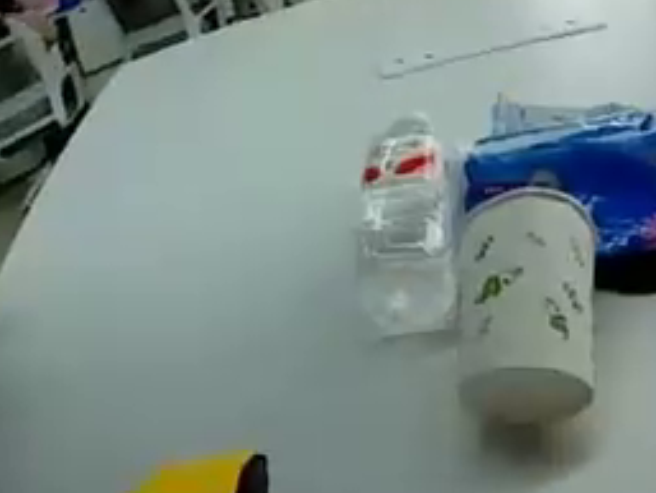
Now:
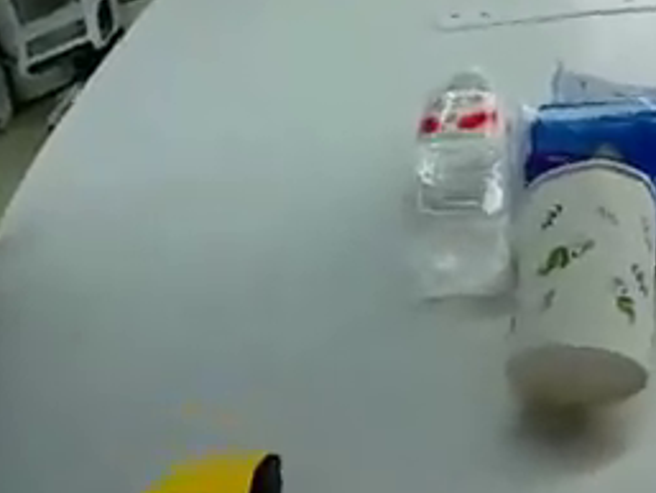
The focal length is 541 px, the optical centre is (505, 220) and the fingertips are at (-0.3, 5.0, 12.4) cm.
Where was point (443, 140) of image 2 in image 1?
[384, 186]
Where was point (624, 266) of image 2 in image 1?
[555, 287]
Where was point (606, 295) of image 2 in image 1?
[540, 315]
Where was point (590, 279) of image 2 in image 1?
[523, 303]
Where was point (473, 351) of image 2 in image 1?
[429, 382]
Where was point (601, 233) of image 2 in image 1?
[530, 258]
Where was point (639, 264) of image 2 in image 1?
[571, 282]
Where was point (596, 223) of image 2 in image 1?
[525, 249]
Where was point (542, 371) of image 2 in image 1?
[490, 395]
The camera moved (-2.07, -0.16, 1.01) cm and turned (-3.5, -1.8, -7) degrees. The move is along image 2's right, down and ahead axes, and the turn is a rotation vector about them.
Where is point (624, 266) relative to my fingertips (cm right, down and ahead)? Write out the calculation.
Same point in image 1: (555, 287)
Lens distortion: small
With the camera's turn undone = (555, 287) rotated by (3.5, 1.8, 7) degrees = (565, 260)
Parallax in x = 565 - 624 = -59 px
Pixels from centre = 565 - 505 = 60 px
Depth = (focal length · move right - pixels from centre · move ahead) / parallax = (541 · (-2.07) - 60 · 1.01) / (-59) = (-1119.87 - 60.6) / (-59) = -1180.47 / (-59) = 20.0 cm
Right of the camera = (x - centre x) · depth / focal length = (624 - 505) · 20.0 / 541 = 4.4 cm
Down from the camera = (y - centre y) · depth / focal length = (266 - 220) · 20.0 / 541 = 1.7 cm
Offset = (right, down, depth) - fingertips = (4.4, 1.7, 20.0) - (-0.3, 5.0, 12.4) = (4.7, -3.3, 7.6) cm
Between the fingers? no
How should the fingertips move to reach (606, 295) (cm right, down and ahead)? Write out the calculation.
Same point in image 1: (540, 315)
Lens distortion: small
With the camera's turn undone = (540, 315) rotated by (3.5, 1.8, 7) degrees = (547, 286)
Parallax in x = 547 - 606 = -59 px
Pixels from centre = 547 - 505 = 42 px
Depth = (focal length · move right - pixels from centre · move ahead) / parallax = (541 · (-2.07) - 42 · 1.01) / (-59) = (-1119.87 - 42.42) / (-59) = -1162.29 / (-59) = 19.7 cm
Right of the camera = (x - centre x) · depth / focal length = (606 - 505) · 19.7 / 541 = 3.7 cm
Down from the camera = (y - centre y) · depth / focal length = (295 - 220) · 19.7 / 541 = 2.7 cm
Offset = (right, down, depth) - fingertips = (3.7, 2.7, 19.7) - (-0.3, 5.0, 12.4) = (4.0, -2.3, 7.3) cm
Between the fingers? no
